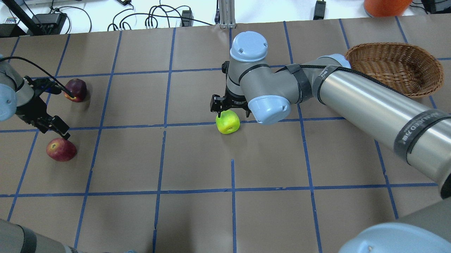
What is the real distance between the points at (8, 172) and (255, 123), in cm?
87.4
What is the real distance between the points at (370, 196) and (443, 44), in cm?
72.4
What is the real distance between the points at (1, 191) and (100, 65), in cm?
56.7
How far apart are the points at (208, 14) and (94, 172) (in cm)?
88.2
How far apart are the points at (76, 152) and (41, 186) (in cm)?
15.2
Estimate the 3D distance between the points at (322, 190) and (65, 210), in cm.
82.1
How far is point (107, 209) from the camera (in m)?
0.781
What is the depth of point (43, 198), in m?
0.808
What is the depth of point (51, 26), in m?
1.226
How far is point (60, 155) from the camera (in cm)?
81.2
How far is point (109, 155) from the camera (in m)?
0.861
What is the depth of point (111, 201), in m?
0.794
